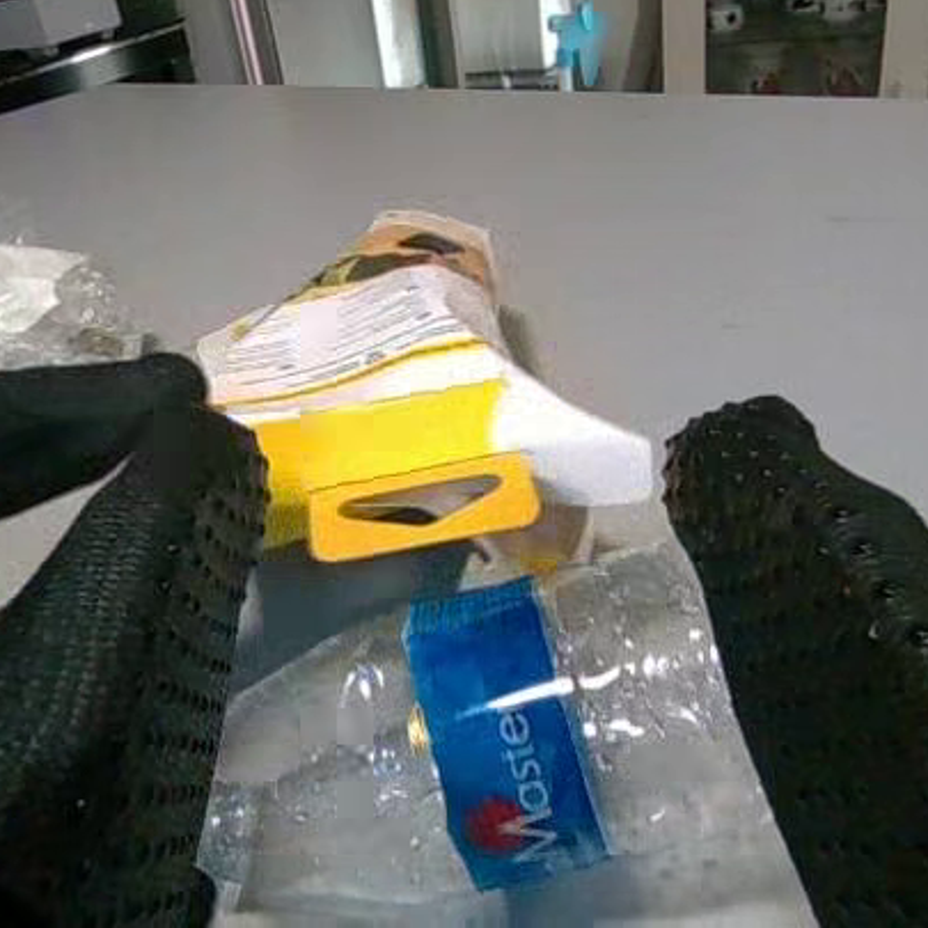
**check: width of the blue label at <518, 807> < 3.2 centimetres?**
yes

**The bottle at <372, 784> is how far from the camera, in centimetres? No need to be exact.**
Around 15 centimetres.

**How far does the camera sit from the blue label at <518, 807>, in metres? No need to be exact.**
Somewhere near 0.14 metres.

